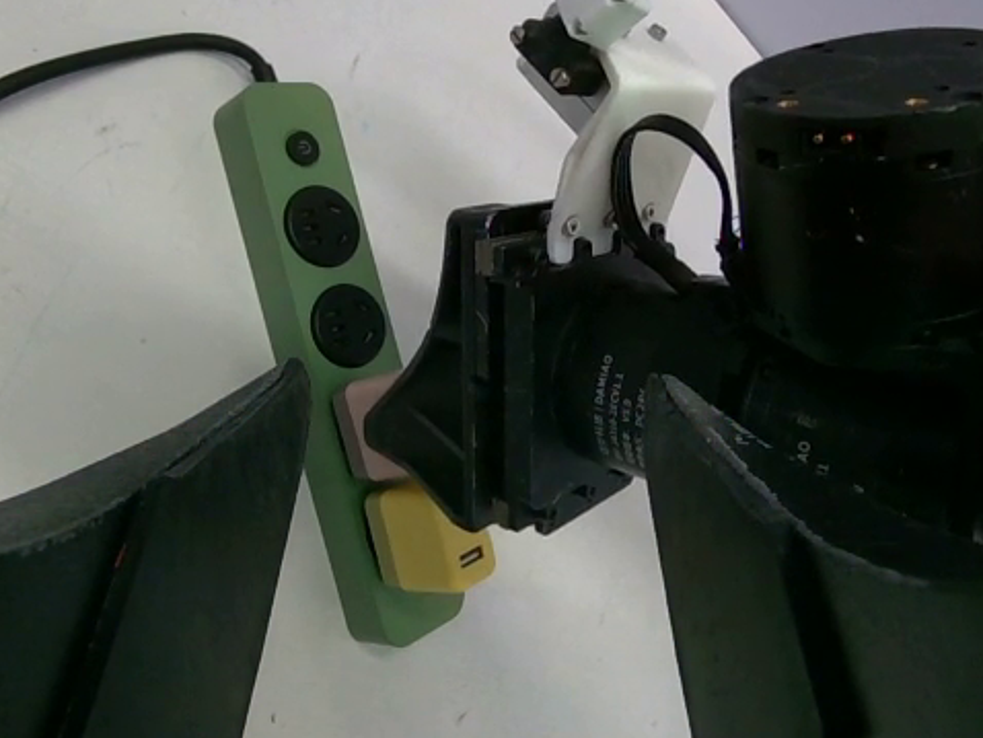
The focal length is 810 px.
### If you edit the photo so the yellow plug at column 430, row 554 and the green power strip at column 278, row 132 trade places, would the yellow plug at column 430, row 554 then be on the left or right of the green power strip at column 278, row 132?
left

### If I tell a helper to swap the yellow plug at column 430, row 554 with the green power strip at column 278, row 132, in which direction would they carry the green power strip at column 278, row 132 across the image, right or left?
right

